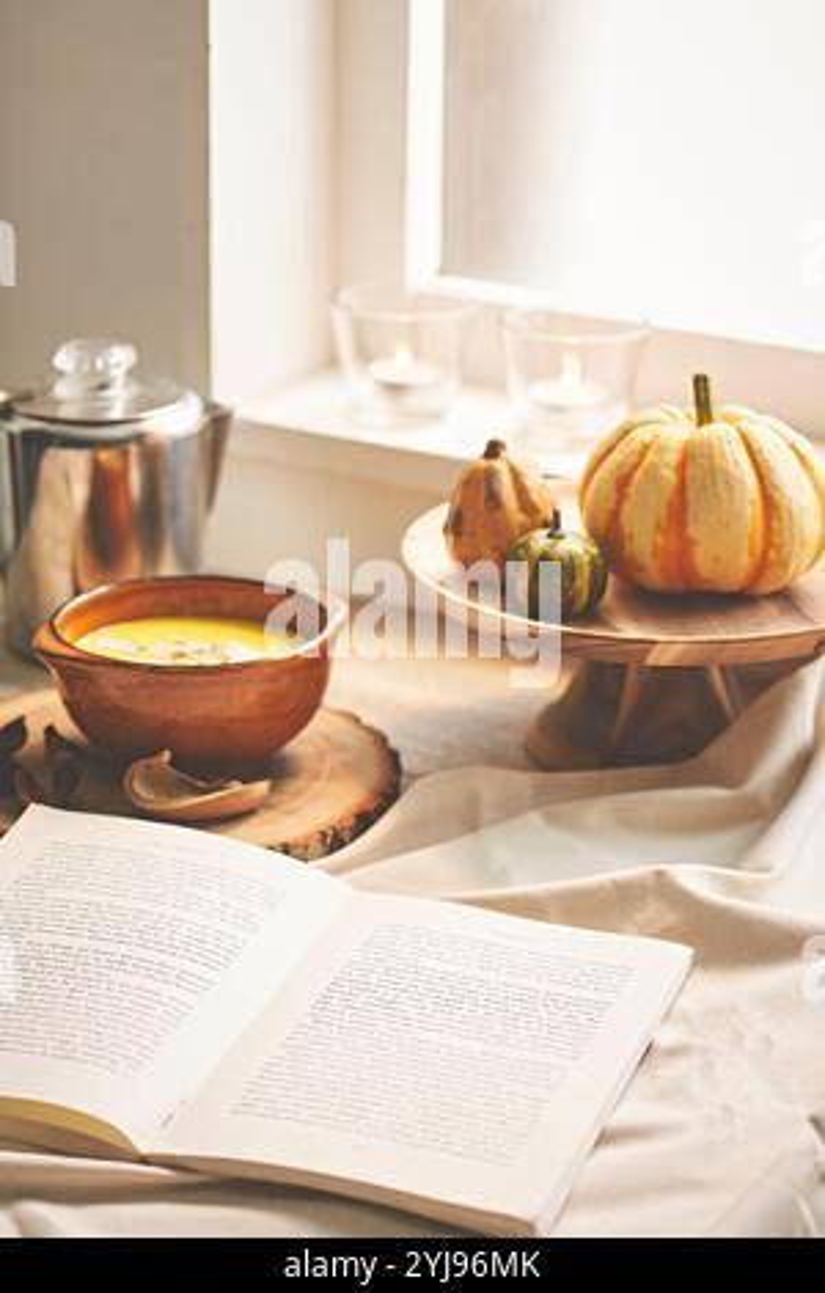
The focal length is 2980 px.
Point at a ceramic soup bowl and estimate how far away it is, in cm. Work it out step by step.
Pixel: (191, 689)
Edges: (48, 667), (328, 672)
Size in the image = √((328 - 48)² + (672 - 667)²) = 280 px
Real size ≈ 14.8 cm
Distance from the camera = focal length · real size / size in the image = 2980 · 14.8 / 280 = 157.5 cm
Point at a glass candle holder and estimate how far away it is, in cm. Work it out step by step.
Pixel: (570, 375)
Edges: (507, 356), (631, 394)
Size in the image = √((631 - 507)² + (394 - 356)²) = 130 px
Real size ≈ 7.8 cm
Distance from the camera = focal length · real size / size in the image = 2980 · 7.8 / 130 = 178.8 cm
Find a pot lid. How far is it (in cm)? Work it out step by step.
Pixel: (100, 389)
Edges: (15, 400), (196, 397)
Size in the image = √((196 - 15)² + (400 - 397)²) = 181 px
Real size ≈ 10.5 cm
Distance from the camera = focal length · real size / size in the image = 2980 · 10.5 / 181 = 172.9 cm
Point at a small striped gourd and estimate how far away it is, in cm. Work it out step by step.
Pixel: (496, 507)
Edges: (457, 559), (526, 466)
Size in the image = √((526 - 457)² + (559 - 466)²) = 116 px
Real size ≈ 6.2 cm
Distance from the camera = focal length · real size / size in the image = 2980 · 6.2 / 116 = 159.3 cm
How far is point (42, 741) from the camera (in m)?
1.616
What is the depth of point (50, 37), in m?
1.842
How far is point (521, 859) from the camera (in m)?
1.528
